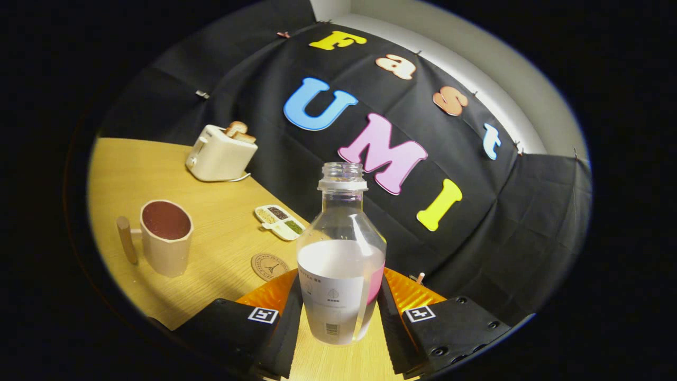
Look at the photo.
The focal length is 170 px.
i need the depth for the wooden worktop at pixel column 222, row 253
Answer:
25.0 centimeters, roughly.
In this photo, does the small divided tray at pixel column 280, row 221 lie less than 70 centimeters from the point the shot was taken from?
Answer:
yep
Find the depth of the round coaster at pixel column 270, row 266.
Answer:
About 28.6 centimeters.
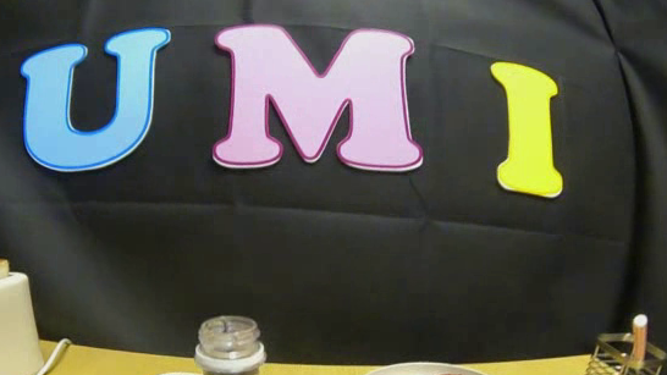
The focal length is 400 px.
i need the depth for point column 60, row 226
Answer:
60.5 centimeters, roughly.
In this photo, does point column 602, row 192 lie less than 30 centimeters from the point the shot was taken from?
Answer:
nope
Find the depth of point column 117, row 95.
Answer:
About 62.9 centimeters.
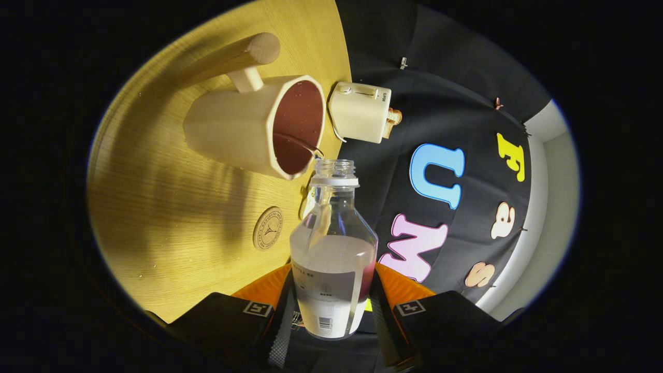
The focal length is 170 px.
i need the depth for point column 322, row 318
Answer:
9.5 centimeters, roughly.
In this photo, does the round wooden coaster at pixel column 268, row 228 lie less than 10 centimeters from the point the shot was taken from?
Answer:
nope
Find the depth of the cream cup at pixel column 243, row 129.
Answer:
About 7.3 centimeters.
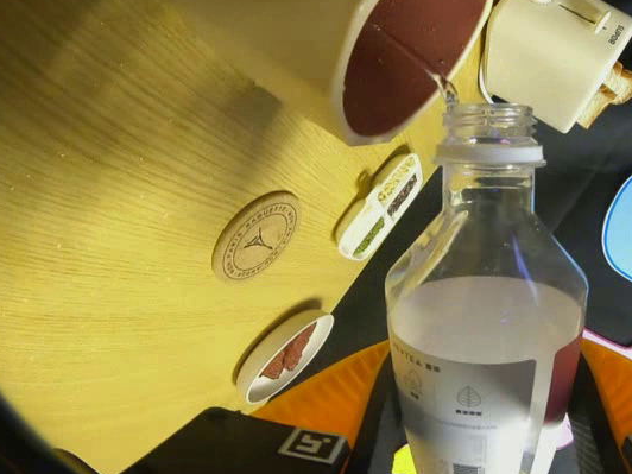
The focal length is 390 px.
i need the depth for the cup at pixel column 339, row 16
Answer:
7.3 centimeters, roughly.
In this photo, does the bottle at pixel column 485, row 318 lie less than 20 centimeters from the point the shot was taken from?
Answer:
yep
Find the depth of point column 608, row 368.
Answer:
About 9.0 centimeters.
